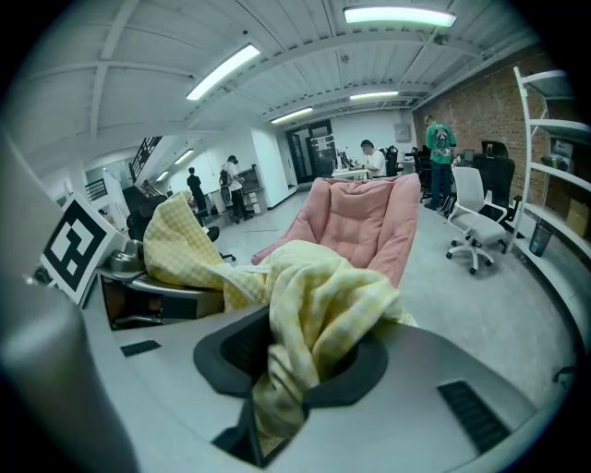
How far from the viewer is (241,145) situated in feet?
10.94

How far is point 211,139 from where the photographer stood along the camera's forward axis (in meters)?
3.48

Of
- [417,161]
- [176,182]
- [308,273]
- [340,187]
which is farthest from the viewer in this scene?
[176,182]

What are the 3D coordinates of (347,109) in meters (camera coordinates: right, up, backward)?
(1.729, 4.057, -3.506)

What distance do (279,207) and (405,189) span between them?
3612 millimetres

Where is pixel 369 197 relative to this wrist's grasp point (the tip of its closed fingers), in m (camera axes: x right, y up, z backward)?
(0.395, 0.242, -0.554)

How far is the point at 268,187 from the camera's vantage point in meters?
3.77

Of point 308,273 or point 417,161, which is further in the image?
point 417,161

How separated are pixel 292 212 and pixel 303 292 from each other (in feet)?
10.71

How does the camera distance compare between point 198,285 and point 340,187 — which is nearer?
point 198,285

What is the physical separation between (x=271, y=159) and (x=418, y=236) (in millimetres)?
4036

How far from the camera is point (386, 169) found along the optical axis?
221.4 centimetres

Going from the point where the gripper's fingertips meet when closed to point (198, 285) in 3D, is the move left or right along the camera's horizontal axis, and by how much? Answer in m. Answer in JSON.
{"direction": "left", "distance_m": 0.070}

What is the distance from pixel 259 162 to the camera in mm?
3461

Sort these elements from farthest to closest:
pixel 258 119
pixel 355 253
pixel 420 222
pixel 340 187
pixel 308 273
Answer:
pixel 258 119 > pixel 420 222 > pixel 340 187 > pixel 355 253 > pixel 308 273

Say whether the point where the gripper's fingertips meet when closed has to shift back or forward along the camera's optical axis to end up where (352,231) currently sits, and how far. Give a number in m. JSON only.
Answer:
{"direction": "forward", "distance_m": 0.646}

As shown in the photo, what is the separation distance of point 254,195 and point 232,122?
223.1 centimetres

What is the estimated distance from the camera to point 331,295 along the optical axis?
7.4cm

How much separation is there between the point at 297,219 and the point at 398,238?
0.57 m

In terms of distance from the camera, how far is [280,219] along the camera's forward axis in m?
3.05

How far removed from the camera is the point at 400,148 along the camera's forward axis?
3.66 metres

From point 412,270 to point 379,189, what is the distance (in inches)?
38.48

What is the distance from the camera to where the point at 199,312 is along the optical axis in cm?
9.2

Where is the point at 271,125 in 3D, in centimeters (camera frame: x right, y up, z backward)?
(-73.5, 351.5, -383.3)

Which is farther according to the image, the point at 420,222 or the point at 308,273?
the point at 420,222

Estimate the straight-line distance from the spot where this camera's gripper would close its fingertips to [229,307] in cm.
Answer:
5.1

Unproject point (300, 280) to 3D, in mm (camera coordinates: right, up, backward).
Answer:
(4, -29, -83)
